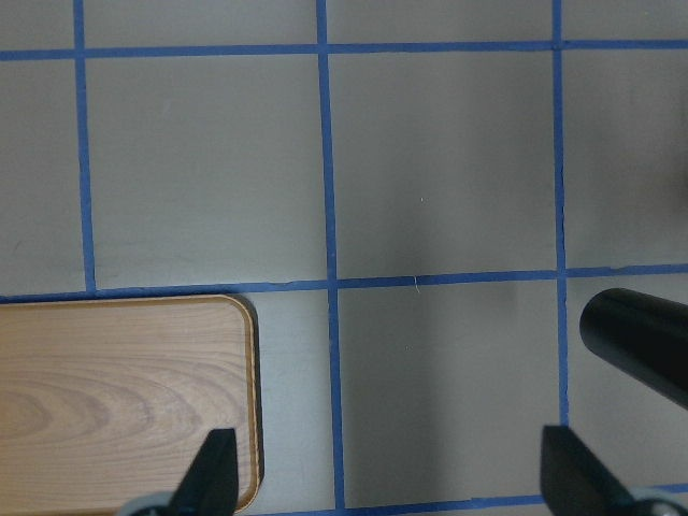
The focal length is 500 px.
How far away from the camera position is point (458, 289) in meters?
0.52

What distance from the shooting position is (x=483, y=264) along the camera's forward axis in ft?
1.71

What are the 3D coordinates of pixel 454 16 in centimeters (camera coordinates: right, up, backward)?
(11.1, 25.1, -51.3)

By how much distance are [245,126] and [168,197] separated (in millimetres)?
106

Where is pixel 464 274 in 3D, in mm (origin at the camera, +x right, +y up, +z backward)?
(123, -15, -519)

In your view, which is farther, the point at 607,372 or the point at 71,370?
the point at 607,372

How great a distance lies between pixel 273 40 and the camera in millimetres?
504

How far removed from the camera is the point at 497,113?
0.52 m

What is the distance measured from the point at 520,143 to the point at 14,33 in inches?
20.50

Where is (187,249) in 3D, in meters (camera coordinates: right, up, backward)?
(-0.161, 0.010, -0.504)

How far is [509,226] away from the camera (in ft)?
1.71

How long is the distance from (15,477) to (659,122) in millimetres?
758

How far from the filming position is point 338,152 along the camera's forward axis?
510 mm

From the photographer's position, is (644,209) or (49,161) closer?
(49,161)

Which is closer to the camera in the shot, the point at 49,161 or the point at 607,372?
the point at 49,161

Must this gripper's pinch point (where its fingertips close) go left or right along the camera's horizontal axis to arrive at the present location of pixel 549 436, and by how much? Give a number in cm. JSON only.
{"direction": "right", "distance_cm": 4.5}

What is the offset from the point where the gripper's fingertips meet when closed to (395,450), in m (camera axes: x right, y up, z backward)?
(0.038, -0.141, -0.359)

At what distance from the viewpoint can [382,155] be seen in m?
0.51

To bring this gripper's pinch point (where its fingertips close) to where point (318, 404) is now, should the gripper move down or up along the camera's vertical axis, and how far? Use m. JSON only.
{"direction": "down", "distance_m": 0.092}

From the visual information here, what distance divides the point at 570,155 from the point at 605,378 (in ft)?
0.79

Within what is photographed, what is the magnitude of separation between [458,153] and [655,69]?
23.0 centimetres

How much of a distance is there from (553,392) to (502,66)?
34.6 cm

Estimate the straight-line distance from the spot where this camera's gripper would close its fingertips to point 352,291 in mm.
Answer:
354

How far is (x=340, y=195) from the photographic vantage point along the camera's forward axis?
0.51 m

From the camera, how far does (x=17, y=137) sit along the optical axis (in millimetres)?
492
